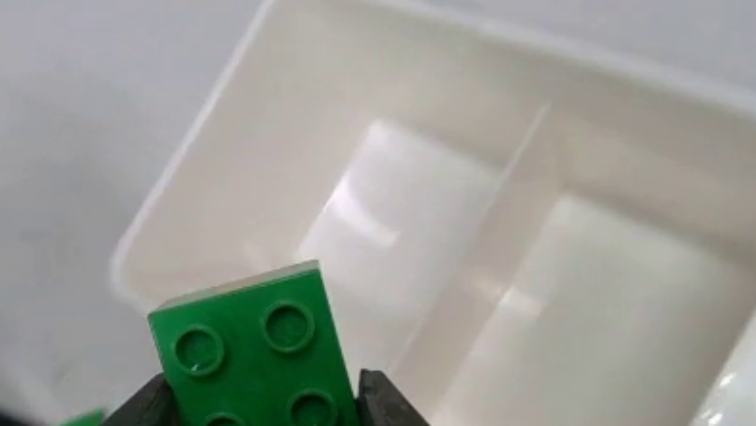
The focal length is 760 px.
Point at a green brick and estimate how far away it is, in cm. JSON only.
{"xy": [251, 354], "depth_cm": 12.9}
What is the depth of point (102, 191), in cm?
43.2
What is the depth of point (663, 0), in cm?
31.4
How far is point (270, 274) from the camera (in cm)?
13.8
